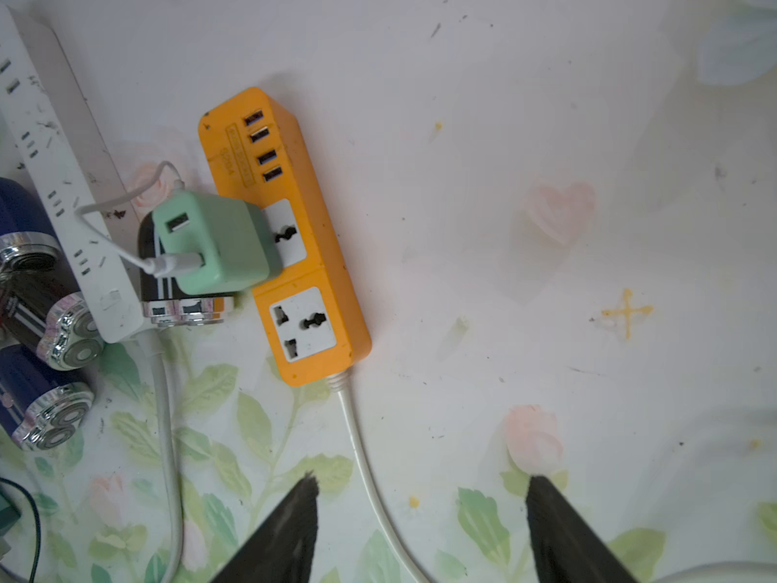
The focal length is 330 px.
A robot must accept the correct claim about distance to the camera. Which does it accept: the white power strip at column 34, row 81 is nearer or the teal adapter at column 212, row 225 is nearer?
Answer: the teal adapter is nearer
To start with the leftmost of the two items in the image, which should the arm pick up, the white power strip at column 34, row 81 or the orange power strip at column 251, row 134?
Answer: the white power strip
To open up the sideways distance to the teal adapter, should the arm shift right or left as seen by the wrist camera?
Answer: right
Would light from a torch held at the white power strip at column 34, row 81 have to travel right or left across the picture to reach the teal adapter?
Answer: right
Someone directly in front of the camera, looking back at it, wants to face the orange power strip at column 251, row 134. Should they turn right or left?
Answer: right
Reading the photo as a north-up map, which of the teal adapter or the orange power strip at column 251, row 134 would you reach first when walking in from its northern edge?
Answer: the orange power strip
